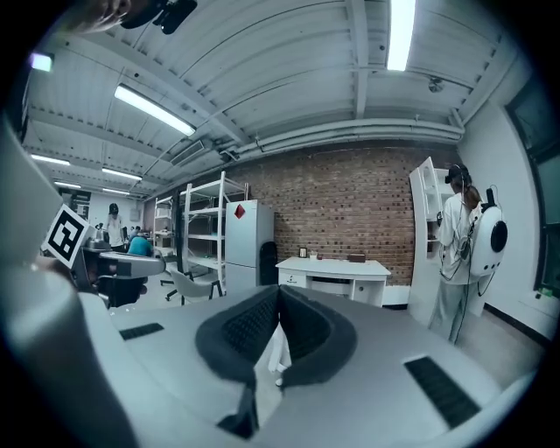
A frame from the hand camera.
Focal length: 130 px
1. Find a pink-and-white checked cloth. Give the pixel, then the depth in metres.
I can't spot any pink-and-white checked cloth.
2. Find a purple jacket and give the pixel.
This image doesn't seem to have a purple jacket in it.
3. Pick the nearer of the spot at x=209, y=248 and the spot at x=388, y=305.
the spot at x=388, y=305
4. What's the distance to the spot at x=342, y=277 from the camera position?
1.17 meters
